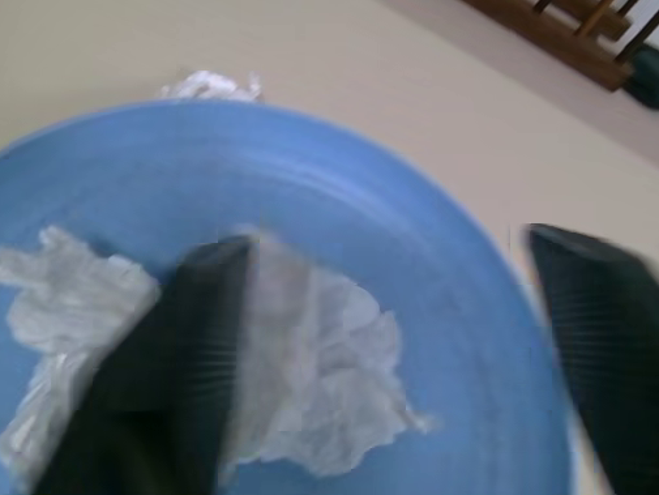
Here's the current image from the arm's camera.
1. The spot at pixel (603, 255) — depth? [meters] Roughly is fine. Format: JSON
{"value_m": 0.08}
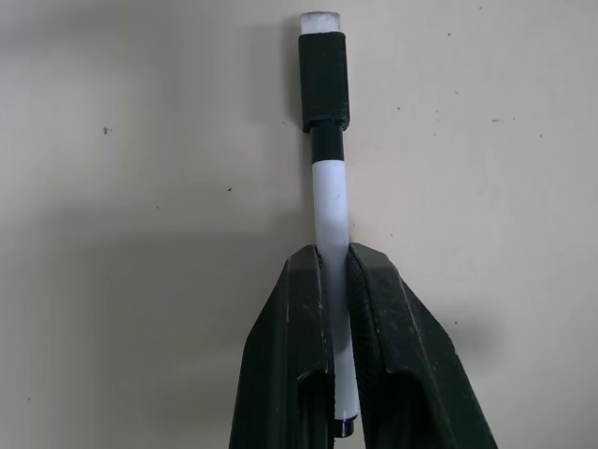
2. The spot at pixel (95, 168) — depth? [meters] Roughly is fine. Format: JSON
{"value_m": 0.10}
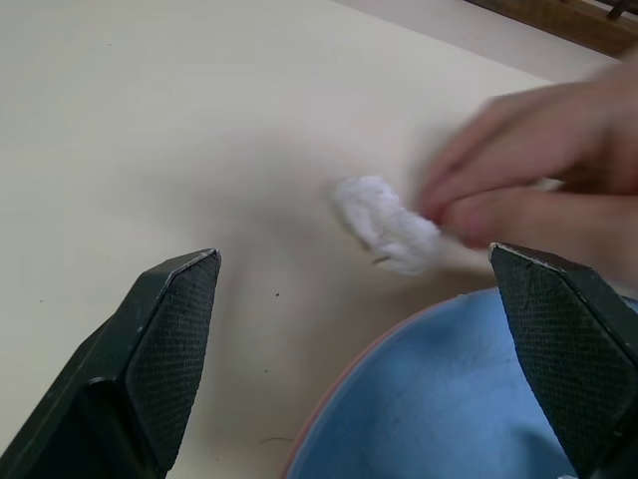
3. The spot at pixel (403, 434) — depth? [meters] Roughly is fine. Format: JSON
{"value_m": 0.11}
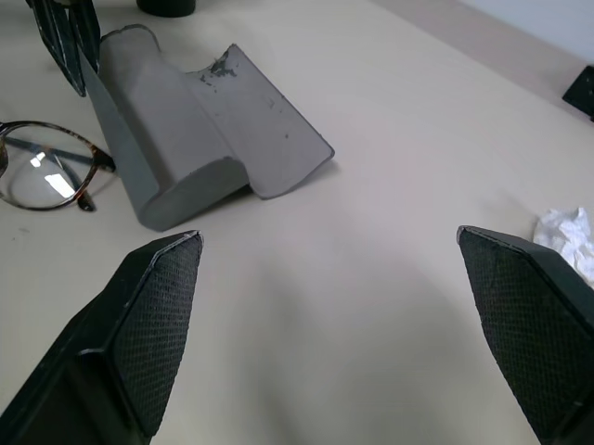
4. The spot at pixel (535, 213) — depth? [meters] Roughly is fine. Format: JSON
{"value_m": 0.25}
